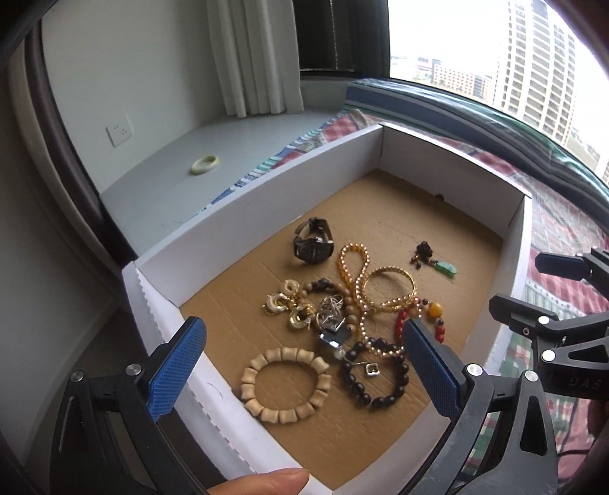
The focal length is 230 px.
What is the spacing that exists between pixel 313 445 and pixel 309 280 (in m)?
0.186

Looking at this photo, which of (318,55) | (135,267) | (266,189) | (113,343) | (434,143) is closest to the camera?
(135,267)

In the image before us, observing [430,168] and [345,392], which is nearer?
[345,392]

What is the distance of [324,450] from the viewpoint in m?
0.158

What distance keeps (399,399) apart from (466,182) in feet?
1.097

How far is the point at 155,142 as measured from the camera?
681 millimetres

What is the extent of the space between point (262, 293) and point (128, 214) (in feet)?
1.437

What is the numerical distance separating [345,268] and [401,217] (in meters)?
0.135

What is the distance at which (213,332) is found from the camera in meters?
0.245

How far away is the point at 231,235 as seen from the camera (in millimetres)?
276

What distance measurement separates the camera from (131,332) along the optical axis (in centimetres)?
93.4

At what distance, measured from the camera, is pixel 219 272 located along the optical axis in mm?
295

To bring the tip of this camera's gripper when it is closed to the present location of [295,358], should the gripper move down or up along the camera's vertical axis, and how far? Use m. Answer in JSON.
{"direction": "down", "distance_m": 0.069}

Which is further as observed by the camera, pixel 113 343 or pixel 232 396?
pixel 113 343

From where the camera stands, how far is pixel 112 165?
58.0 centimetres

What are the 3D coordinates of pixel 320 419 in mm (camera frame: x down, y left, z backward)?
(157, -16, -179)

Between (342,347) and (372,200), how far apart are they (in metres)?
0.244

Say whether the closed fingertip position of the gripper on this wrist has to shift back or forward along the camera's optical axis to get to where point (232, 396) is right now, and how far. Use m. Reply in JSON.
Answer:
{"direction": "forward", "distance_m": 0.051}

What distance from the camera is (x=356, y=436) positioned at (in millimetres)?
164

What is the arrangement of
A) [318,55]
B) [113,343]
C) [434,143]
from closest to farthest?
[434,143] → [318,55] → [113,343]

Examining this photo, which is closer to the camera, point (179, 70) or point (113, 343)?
point (179, 70)

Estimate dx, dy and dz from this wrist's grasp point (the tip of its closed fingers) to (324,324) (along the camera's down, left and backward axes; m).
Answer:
(0.037, -0.022, -0.092)

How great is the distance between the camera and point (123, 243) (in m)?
0.410

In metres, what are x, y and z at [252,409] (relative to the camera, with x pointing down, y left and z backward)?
(0.146, 0.047, -0.180)

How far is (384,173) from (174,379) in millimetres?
453

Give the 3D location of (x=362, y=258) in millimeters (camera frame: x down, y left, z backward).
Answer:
(8, -76, -295)

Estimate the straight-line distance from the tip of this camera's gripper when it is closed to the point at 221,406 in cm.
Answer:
10.3
